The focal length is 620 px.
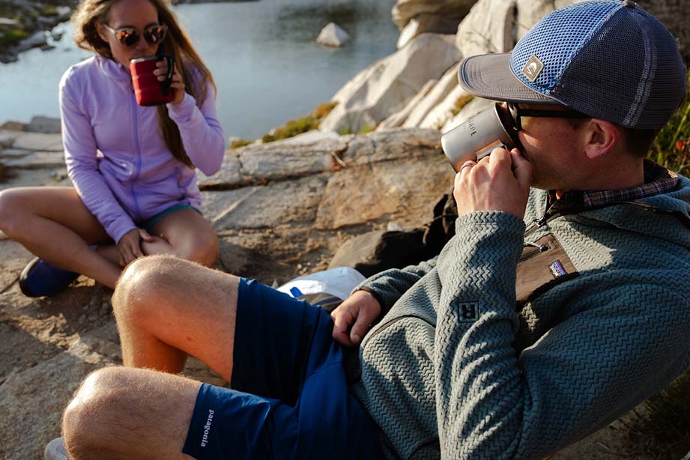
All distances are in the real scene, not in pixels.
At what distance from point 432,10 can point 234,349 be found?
35.6 feet

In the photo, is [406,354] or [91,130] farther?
[91,130]

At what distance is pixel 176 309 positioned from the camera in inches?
85.8

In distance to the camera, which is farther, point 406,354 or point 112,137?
point 112,137

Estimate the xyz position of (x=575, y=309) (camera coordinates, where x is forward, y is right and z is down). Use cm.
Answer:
(170, 63, 22)

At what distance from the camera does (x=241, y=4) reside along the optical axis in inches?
965

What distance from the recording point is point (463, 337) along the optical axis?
166cm

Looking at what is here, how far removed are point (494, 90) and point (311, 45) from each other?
17513 millimetres

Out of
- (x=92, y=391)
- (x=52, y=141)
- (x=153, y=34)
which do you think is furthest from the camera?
(x=52, y=141)

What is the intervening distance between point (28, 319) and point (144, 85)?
1500 mm

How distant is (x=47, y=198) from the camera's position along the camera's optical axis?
3.62 m

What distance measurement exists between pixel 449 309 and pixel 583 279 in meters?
0.38

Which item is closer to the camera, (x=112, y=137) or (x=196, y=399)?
(x=196, y=399)

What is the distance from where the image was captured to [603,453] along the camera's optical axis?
260 cm

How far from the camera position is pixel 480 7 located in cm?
754

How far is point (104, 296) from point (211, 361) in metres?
1.75

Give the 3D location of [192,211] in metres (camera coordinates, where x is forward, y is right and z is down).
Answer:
(3.77, -0.92, -0.11)

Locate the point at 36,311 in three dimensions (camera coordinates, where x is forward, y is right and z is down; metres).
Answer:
(3.61, -1.76, 0.47)

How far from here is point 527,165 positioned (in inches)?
73.1

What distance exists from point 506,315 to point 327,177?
357 centimetres

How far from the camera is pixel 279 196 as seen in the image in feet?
15.9

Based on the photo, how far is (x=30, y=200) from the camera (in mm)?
3576

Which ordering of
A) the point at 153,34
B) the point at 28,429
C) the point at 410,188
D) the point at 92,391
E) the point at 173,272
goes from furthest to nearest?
1. the point at 410,188
2. the point at 153,34
3. the point at 28,429
4. the point at 173,272
5. the point at 92,391
